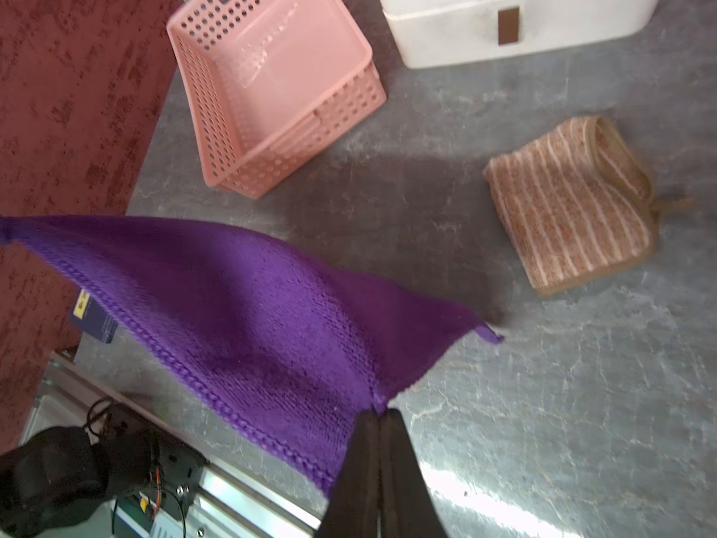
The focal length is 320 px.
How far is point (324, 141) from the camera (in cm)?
44.9
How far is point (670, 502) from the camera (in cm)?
25.3
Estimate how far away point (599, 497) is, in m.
0.269
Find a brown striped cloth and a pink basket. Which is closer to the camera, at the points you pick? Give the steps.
Brown striped cloth: pixel (571, 189), depth ≈ 31.4 cm
Pink basket: pixel (271, 45), depth ≈ 55.0 cm
Compare the depths: 31.4 < 55.0
Answer: brown striped cloth
